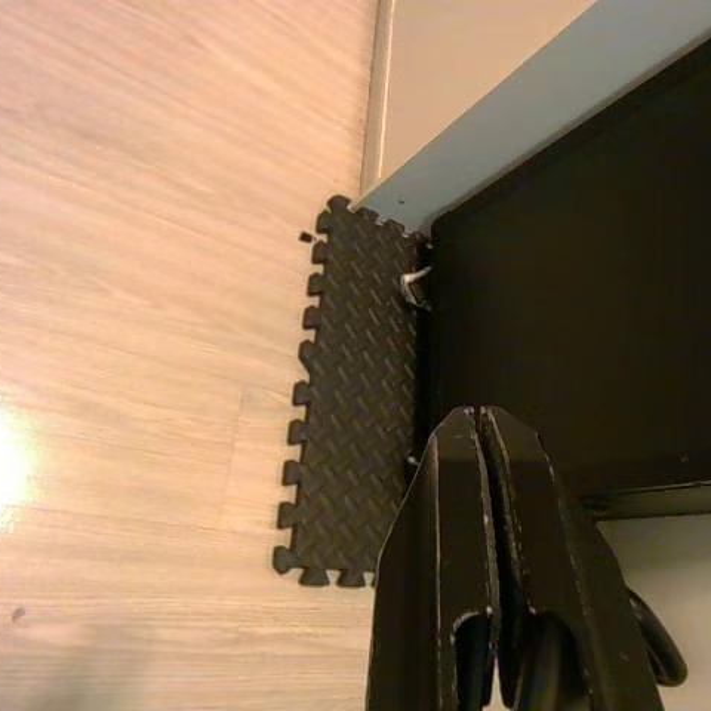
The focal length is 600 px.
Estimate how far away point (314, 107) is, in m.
0.99
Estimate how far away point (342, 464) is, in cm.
82.2
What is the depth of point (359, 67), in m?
1.08
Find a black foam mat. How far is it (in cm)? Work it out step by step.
Location: (353, 414)
Edge pixels: (336, 582), (368, 210)
Size in pixels = sqrt((368 - 336)**2 + (582 - 210)**2) = 373 px
Physical size ~ 56.5 cm
Distance = focal length * physical size / size in pixels = 600 * 56.5 / 373 = 90.9 cm
